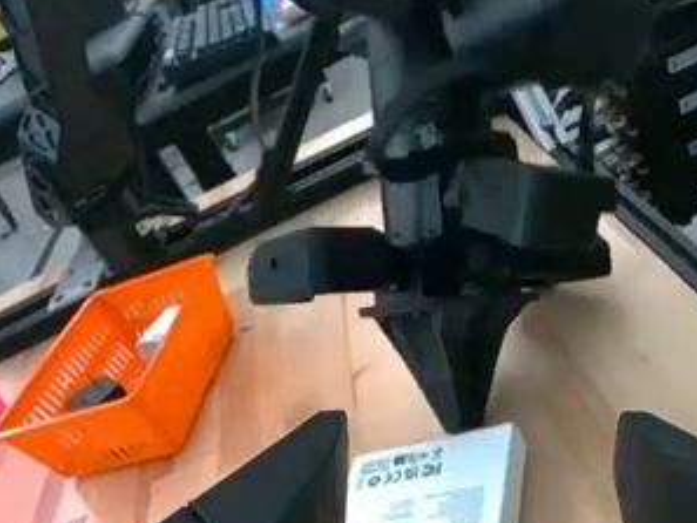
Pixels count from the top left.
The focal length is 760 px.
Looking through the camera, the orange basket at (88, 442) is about 45 centimetres away.
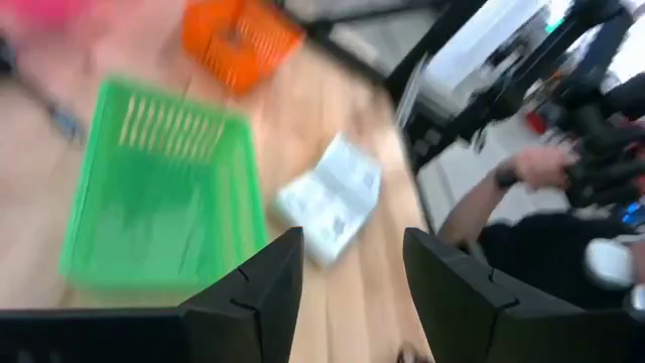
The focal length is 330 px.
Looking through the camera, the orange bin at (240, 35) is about 47 centimetres away.
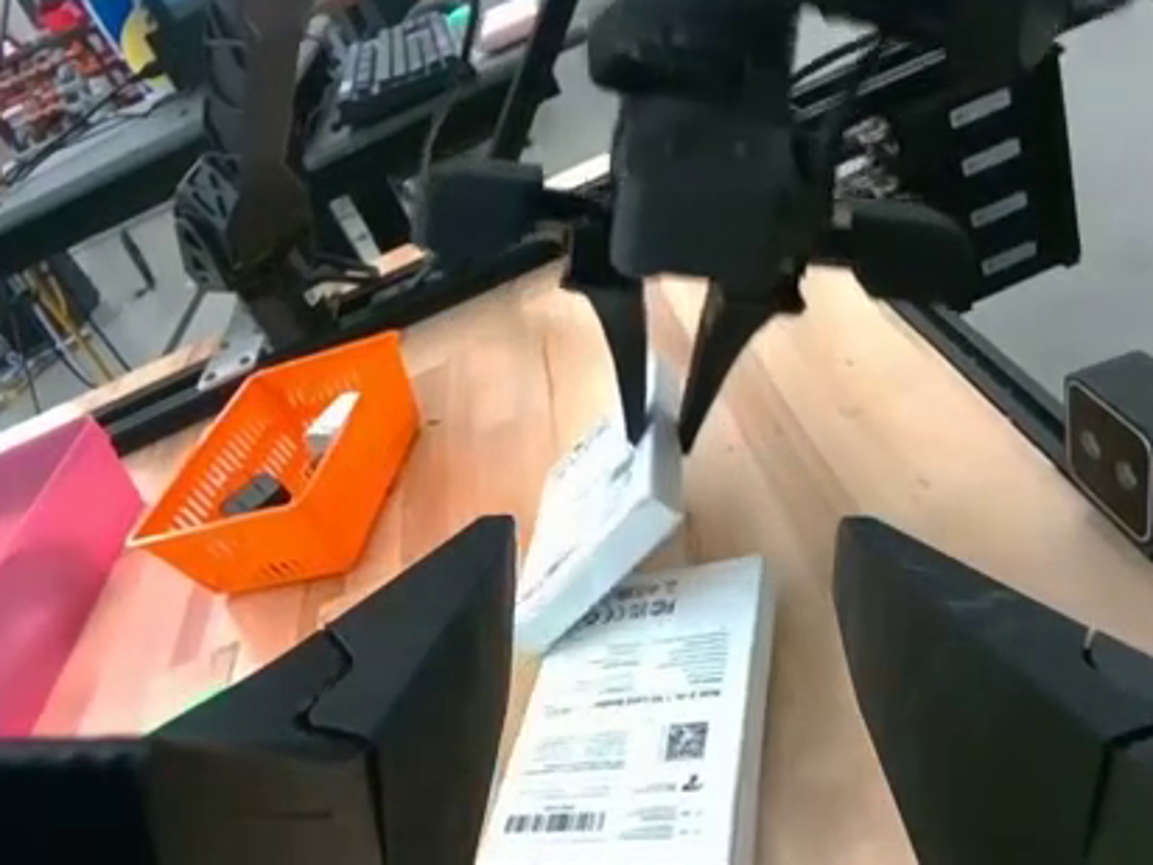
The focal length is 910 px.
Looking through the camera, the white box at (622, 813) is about 27 centimetres away.
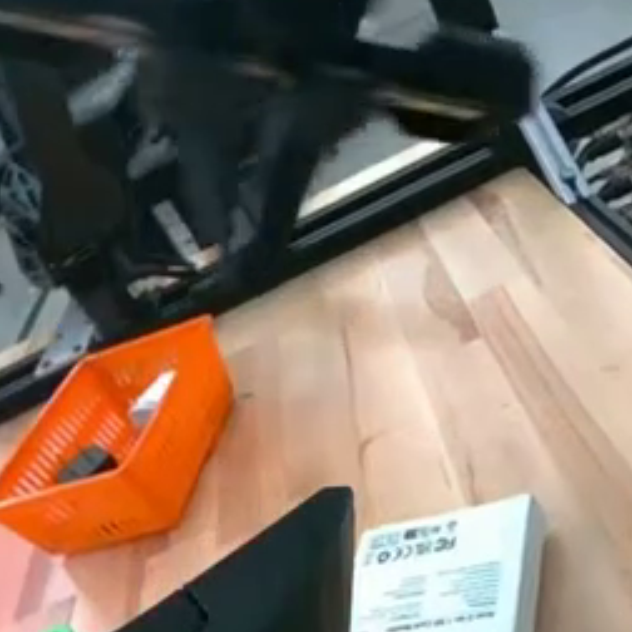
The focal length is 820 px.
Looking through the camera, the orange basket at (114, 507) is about 44 centimetres away.
